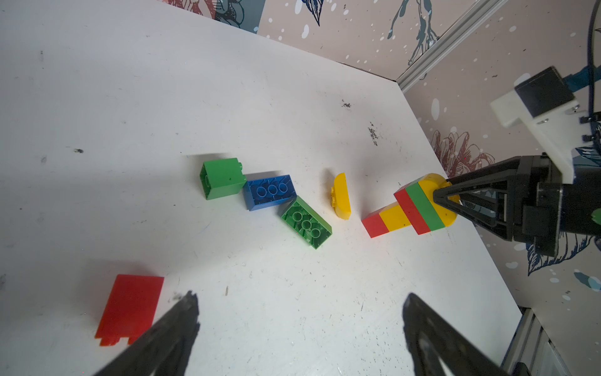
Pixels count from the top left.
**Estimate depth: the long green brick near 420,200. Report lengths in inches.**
Approximately 11.1 inches

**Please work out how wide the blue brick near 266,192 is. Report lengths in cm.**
Approximately 3.6 centimeters

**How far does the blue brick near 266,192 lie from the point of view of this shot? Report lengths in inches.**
Approximately 10.4 inches

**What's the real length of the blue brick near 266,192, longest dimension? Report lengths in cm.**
Approximately 6.9 centimeters

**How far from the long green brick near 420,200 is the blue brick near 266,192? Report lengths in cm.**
Approximately 20.4 centimeters

